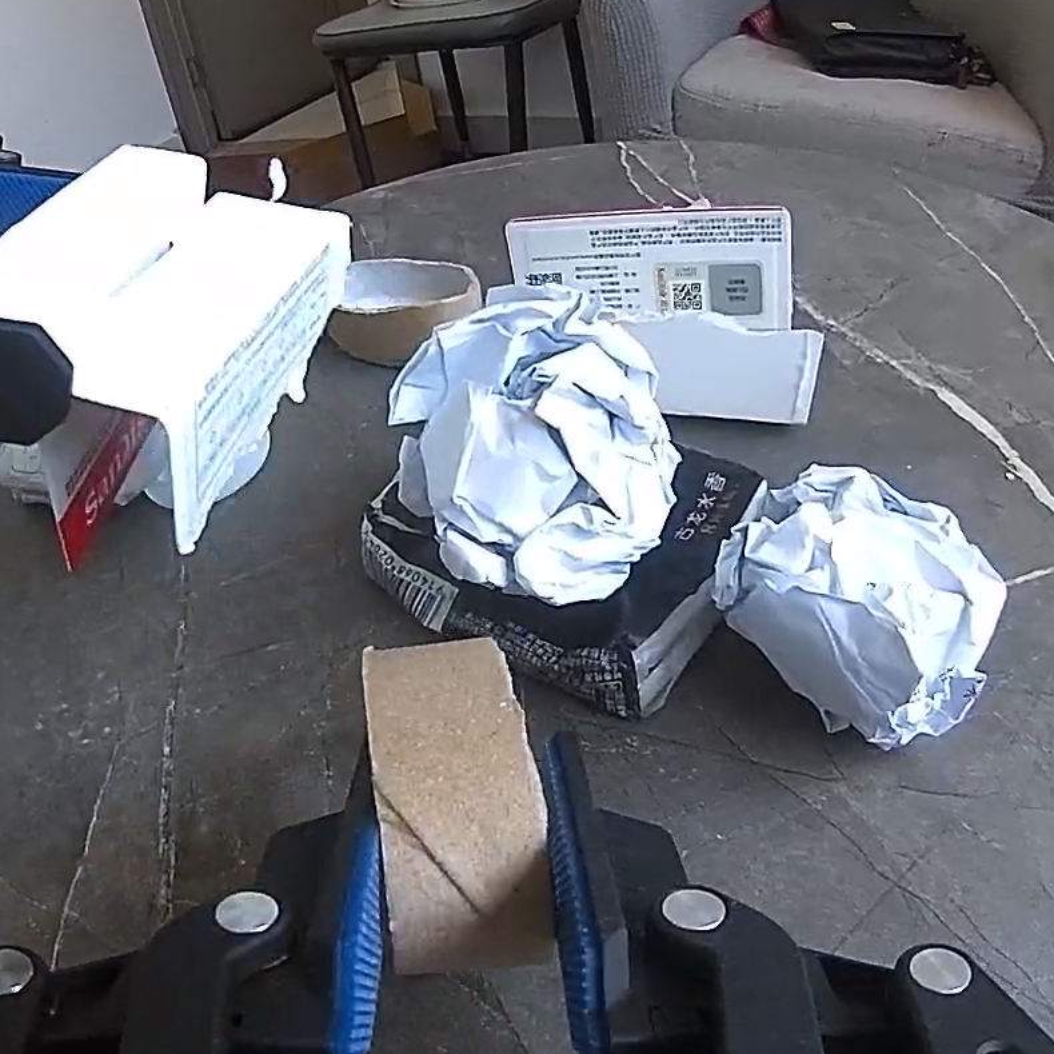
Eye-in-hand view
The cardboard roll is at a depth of 10.2 cm.
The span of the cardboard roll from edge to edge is 2.1 cm.
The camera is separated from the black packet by 13.9 cm.
